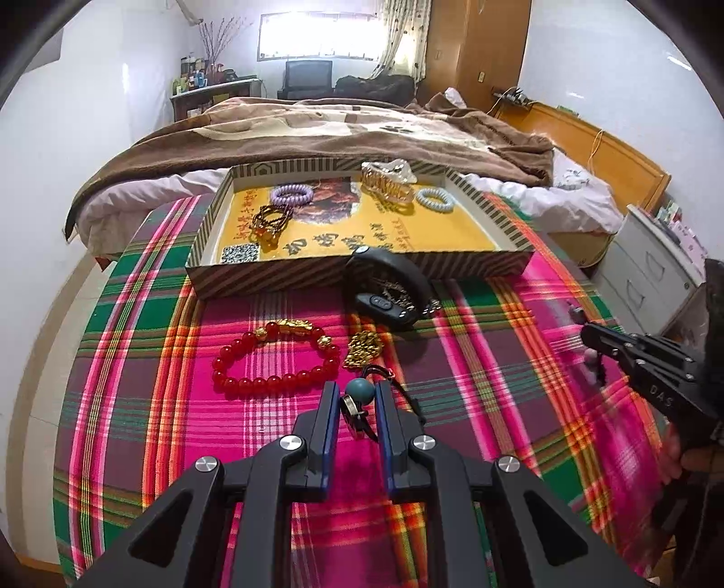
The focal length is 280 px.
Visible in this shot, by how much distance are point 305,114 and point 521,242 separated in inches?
38.10

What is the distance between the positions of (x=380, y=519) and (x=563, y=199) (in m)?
1.000

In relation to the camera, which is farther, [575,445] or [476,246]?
[476,246]

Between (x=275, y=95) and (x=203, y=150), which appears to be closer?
(x=203, y=150)

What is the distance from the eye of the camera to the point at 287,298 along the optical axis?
0.214 m

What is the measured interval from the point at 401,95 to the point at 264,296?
2.526m

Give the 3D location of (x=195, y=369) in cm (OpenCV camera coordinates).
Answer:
(-11.2, 3.6, 16.5)

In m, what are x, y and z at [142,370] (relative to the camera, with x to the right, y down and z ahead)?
(-0.158, 0.039, 0.156)

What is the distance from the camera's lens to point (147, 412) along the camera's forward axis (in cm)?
13.7

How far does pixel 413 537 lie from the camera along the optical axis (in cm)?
11.1

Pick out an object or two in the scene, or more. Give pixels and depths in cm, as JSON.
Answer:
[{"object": "striped cardboard tray", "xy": [317, 272], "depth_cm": 20.9}]

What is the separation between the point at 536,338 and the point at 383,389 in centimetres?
18.0

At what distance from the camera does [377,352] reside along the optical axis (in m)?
0.187

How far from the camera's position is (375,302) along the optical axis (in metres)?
0.207

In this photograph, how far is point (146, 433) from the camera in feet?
0.420

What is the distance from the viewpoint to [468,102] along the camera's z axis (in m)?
1.490

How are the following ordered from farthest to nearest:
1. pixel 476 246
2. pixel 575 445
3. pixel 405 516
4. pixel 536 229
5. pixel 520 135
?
pixel 520 135, pixel 536 229, pixel 476 246, pixel 575 445, pixel 405 516

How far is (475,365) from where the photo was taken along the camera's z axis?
189 millimetres
